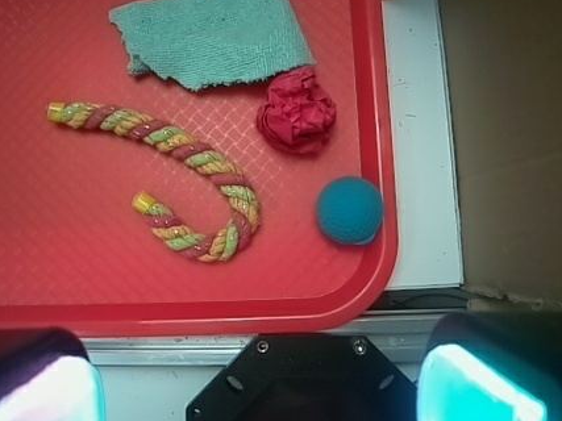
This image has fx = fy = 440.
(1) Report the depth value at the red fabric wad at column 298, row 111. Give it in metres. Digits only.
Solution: 0.267
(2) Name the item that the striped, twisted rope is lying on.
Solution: a red tray
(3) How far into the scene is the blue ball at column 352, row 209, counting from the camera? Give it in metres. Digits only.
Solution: 0.278
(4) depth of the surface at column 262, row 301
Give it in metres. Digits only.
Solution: 0.295
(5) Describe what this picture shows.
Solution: A red tray holds a colourful twisted rope, a teal cloth, a crumpled red wad and a blue ball, with parts of a gripper visible along the bottom edge.
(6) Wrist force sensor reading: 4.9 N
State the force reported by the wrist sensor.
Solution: 4.9 N
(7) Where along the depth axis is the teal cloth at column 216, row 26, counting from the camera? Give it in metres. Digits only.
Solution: 0.297
